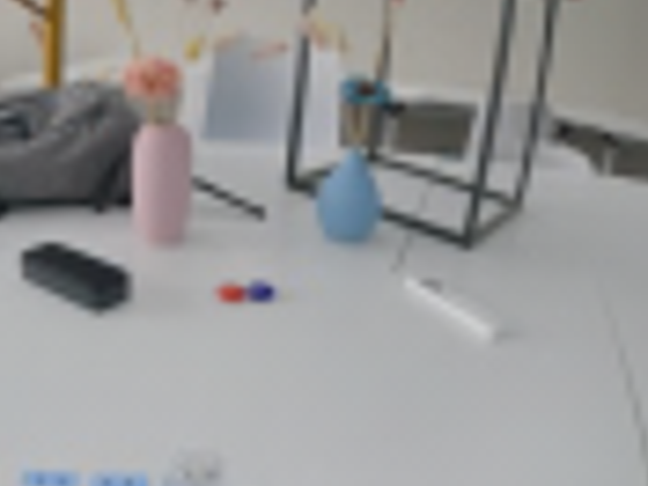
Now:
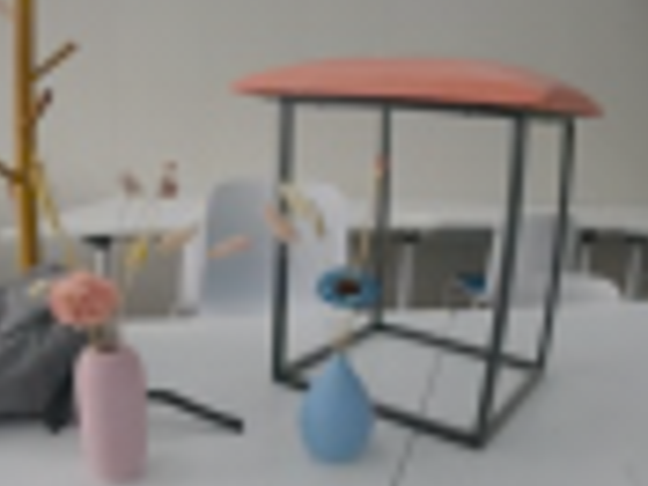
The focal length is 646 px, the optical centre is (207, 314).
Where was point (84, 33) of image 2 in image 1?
out of view
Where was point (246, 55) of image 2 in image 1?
out of view
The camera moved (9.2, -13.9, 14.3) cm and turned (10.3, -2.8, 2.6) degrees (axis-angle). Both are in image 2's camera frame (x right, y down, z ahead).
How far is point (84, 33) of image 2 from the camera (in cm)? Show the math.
In image 1: out of view, so can't triangulate
Depth by eye ≈ 284.6 cm
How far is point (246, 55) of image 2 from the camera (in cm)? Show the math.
In image 1: out of view, so can't triangulate
Depth by eye ≈ 291.5 cm
